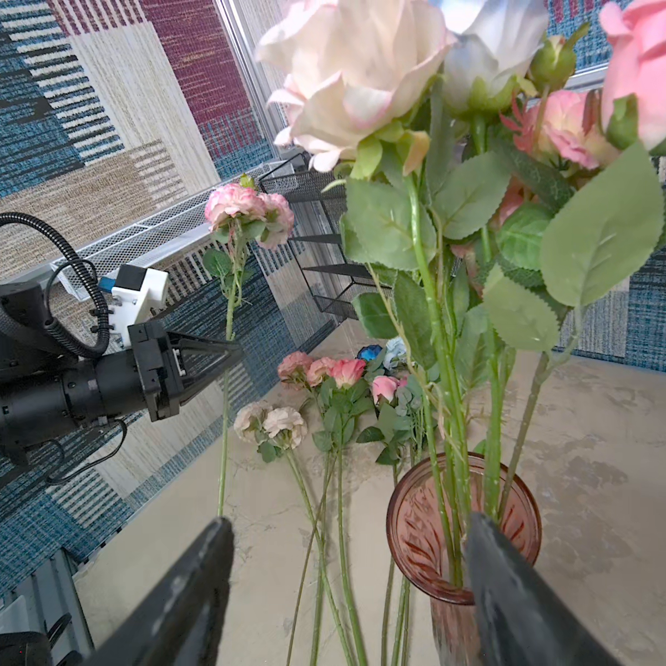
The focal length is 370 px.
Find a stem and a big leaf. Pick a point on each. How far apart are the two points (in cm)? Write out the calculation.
Stem: pixel (343, 549), depth ≈ 48.9 cm
Big leaf: pixel (602, 234), depth ≈ 16.8 cm
Gap in the image plane ≈ 33.0 cm
Depth gap = 48.9 − 16.8 = 32.1 cm
Total distance = √(gap in the image plane² + depth gap²) = √(33.0² + 32.1²) = 46.0 cm
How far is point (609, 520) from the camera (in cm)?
41.7
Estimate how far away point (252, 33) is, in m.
0.726
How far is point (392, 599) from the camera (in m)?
0.425
